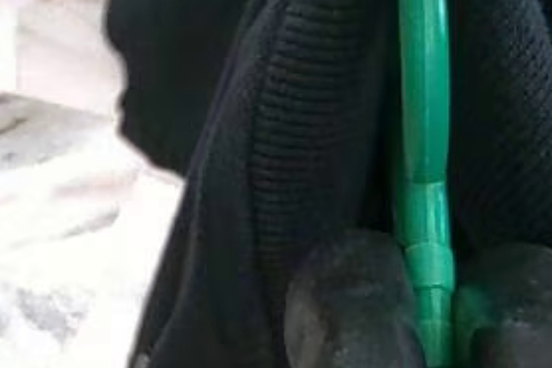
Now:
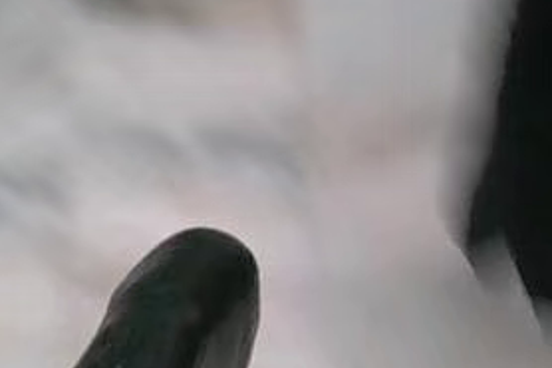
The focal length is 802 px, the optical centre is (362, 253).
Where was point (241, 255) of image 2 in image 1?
on the gripper
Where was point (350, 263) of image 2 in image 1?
out of view
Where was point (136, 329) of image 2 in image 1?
on the gripper
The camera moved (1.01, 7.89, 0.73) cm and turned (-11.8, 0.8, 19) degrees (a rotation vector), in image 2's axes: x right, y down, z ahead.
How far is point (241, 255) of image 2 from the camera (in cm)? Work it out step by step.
Match in image 1: it moves with the camera, so can't triangulate
Depth ≈ 10.0 cm
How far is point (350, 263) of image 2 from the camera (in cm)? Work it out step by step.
Match in image 1: out of view, so can't triangulate
Depth ≈ 86.0 cm
